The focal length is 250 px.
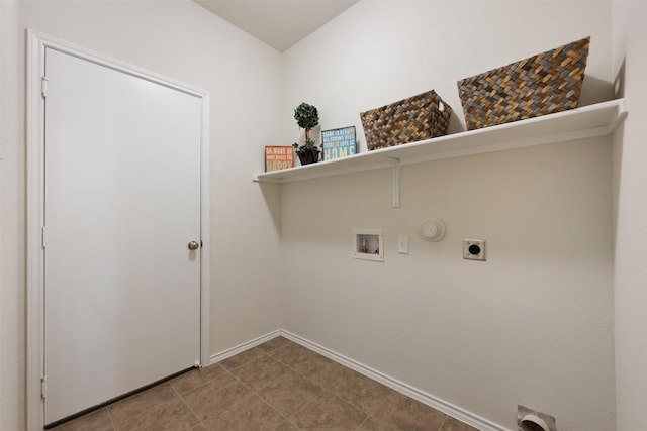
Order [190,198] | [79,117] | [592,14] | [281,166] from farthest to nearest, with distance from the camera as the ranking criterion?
[281,166] > [190,198] > [79,117] > [592,14]

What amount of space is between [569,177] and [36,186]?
2540mm

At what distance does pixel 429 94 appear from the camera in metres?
1.26

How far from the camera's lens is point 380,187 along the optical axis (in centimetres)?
173

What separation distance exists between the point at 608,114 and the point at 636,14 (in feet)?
1.03

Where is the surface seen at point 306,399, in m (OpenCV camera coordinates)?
(-0.10, 1.13, 1.55)

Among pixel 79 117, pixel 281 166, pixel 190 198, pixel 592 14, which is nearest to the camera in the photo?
pixel 592 14

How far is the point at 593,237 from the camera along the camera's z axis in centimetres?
106

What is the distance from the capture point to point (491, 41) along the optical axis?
4.28ft

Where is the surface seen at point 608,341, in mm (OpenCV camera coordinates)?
(1170, 519, 1036)

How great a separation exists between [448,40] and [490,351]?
1717mm

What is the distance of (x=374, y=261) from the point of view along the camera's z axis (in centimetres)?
175

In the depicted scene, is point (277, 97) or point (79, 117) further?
point (277, 97)

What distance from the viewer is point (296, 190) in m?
2.29

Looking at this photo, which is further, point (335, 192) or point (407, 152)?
point (335, 192)

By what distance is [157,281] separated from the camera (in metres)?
1.69

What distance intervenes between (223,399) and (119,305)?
2.83ft

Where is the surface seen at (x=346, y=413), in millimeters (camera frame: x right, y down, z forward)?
(130, 1131, 1439)

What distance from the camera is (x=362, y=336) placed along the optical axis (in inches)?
71.4

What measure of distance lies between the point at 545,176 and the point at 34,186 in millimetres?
2480

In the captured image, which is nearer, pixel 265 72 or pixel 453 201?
pixel 453 201

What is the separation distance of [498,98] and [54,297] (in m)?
2.39

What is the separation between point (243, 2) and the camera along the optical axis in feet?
6.17
